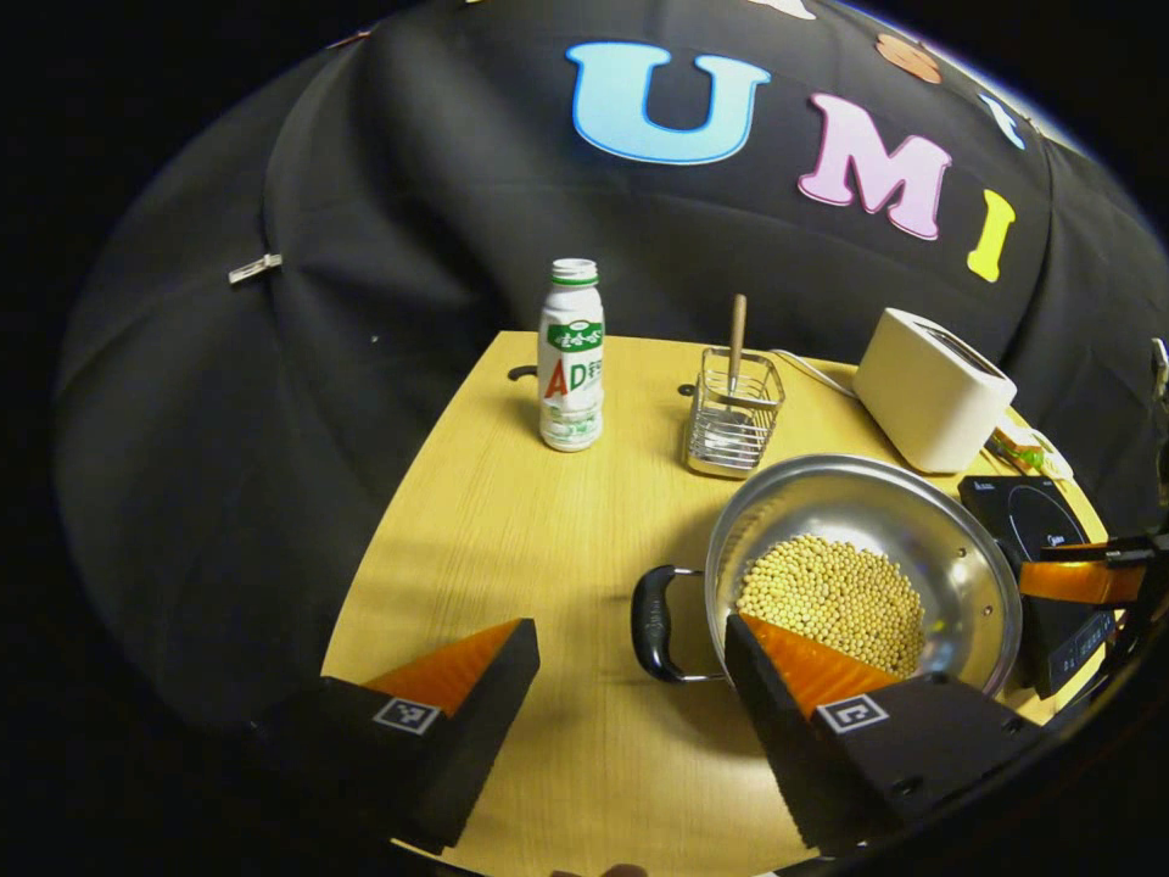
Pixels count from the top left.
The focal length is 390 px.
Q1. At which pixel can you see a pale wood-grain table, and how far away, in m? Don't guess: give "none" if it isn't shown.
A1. (485, 535), 0.29 m

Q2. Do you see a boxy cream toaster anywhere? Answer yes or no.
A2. yes

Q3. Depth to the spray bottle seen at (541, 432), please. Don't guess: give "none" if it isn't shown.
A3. none

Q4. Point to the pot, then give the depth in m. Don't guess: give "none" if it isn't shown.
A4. (947, 549), 0.25 m

